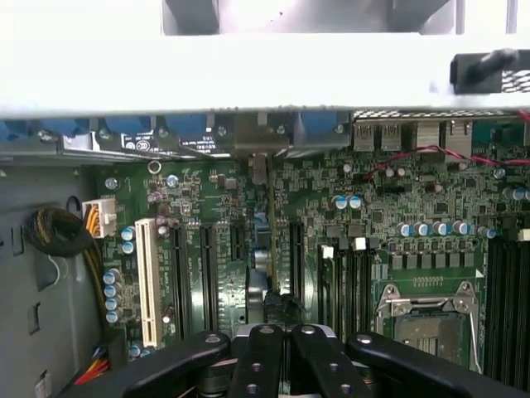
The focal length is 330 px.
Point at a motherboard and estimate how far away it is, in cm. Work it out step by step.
Position in the image: (359, 236)
Edges: (103, 255), (492, 246)
Size in pixels = sqrt((492 - 103)^2 + (255 - 246)^2) = 389 px
True size: about 27.6 cm
Depth = focal length * true size / size in pixels = 330 * 27.6 / 389 = 23.4 cm
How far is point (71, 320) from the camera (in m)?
0.199
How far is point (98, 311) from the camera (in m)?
0.228
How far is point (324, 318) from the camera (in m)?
0.232
